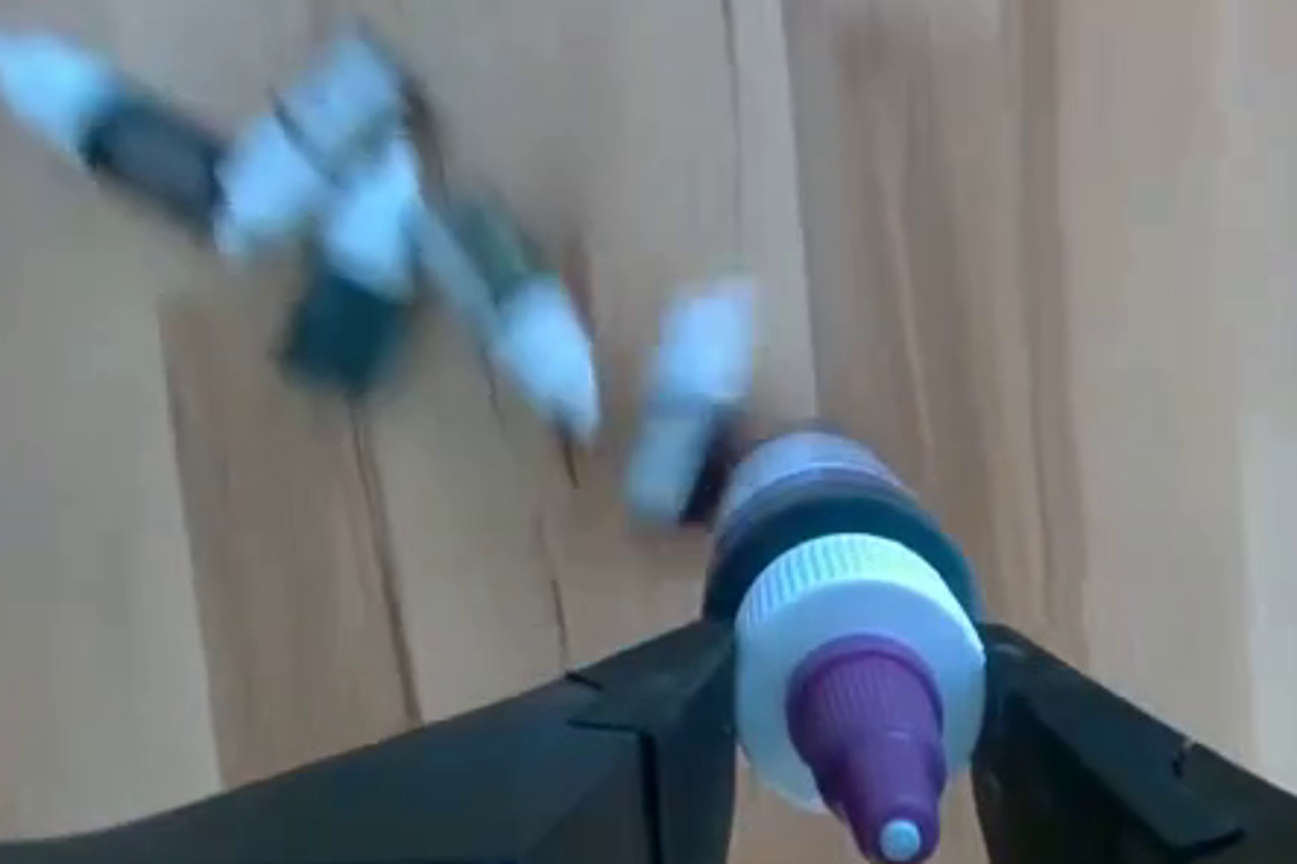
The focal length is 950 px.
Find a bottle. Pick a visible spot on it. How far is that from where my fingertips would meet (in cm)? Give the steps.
Where the fingertips would meet: at (865, 662), depth ≈ 10.9 cm
Bottle: at (507, 297), depth ≈ 17.8 cm
Ahead = object depth - fingertip depth = 17.8 - 10.9 = 6.9 cm
Right of the fingertips ≈ -6.1 cm
Down from the fingertips ≈ -5.7 cm
Straight-line distance = √(ahead² + right² + down²) = √(6.9² + (-6.1)² + (-5.7)²) = 10.8 cm
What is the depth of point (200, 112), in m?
0.18
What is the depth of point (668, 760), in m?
0.07
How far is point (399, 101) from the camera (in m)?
0.18
